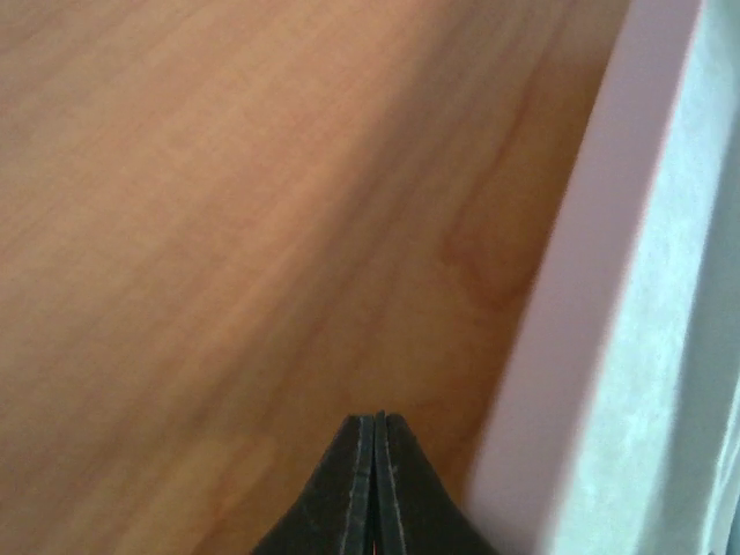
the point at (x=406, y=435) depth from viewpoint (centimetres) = 8.1
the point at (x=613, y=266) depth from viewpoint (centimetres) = 6.8
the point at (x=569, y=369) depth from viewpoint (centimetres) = 6.3
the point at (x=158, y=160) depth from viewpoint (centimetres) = 10.1
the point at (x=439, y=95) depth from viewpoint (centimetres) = 11.9
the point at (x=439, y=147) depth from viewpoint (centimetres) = 11.6
